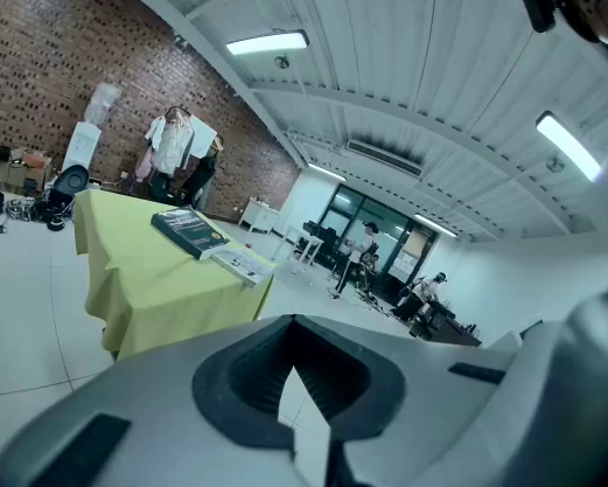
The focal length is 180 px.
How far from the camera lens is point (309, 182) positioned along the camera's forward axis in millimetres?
5085

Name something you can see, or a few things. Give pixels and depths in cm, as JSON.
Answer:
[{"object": "dark book", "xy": [191, 229], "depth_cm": 56.2}, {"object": "light book", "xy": [240, 264], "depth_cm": 61.6}]

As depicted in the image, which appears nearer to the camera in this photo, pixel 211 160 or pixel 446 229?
pixel 211 160

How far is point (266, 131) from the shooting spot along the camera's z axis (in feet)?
11.922

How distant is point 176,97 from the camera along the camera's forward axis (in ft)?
5.467

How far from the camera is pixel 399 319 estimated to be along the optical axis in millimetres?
4059

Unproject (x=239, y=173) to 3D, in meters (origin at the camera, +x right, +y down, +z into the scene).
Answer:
(-1.440, -1.585, 3.621)

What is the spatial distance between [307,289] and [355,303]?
127.3 centimetres

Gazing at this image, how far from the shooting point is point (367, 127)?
8.752ft

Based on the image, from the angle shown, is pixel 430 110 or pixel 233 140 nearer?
pixel 430 110

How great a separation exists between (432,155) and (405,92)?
1298 mm

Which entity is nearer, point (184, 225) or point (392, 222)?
point (184, 225)

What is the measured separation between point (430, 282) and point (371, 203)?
8.846ft

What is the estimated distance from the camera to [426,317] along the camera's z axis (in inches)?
165.28

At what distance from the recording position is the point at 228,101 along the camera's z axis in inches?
94.13

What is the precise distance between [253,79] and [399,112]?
2.736m

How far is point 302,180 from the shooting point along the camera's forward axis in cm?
514.1

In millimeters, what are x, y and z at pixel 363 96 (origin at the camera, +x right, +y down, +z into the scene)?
(881, -2044, 1962)
